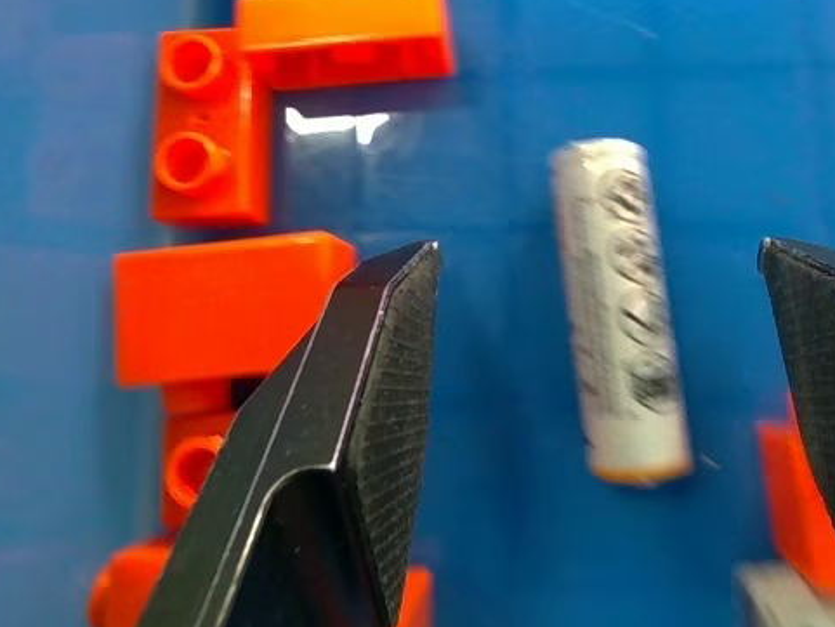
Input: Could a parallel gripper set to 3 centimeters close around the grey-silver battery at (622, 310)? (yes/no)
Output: yes
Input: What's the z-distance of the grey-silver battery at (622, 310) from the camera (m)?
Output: Estimated at 0.106 meters.
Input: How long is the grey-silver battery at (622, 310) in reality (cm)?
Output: About 5.4 centimeters, I think.
